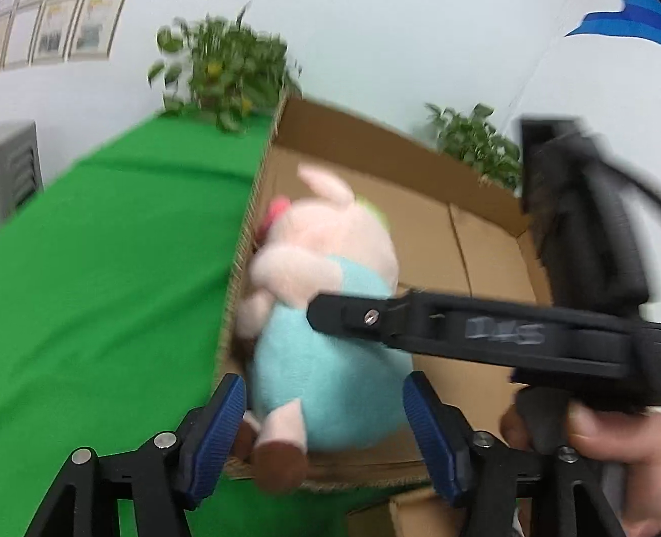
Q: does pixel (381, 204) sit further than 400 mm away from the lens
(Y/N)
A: N
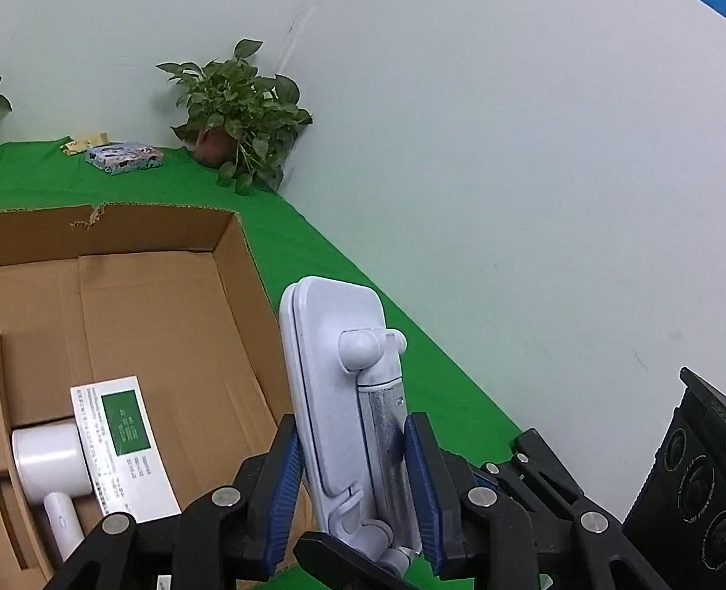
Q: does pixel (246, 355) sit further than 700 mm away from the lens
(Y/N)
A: N
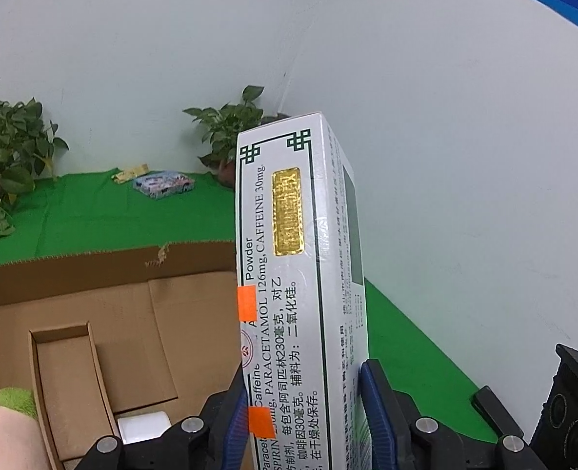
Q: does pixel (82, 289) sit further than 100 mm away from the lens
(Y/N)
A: Y
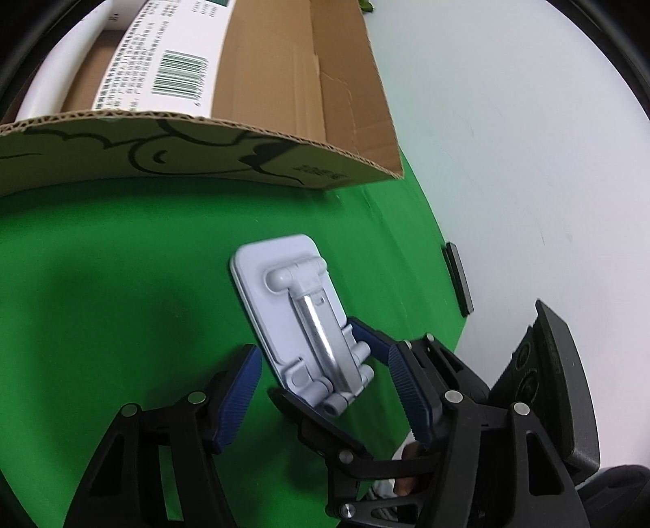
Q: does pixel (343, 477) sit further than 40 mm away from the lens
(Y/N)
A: Y
